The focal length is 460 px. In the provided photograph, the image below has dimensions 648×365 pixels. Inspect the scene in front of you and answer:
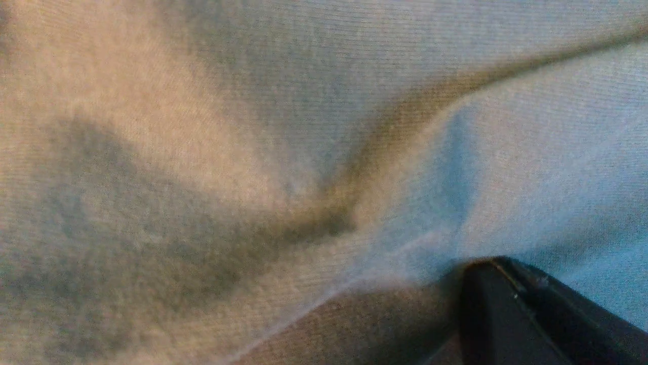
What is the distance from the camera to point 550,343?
9.1cm

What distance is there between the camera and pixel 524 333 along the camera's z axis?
8.8cm

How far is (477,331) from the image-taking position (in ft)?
0.320

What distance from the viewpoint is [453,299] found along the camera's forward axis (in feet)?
0.365

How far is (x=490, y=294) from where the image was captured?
99 millimetres

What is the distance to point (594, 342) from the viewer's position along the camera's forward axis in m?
0.081

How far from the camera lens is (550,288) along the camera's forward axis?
9.2 cm

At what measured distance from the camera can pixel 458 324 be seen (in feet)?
0.370

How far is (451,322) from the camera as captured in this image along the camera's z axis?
0.366ft
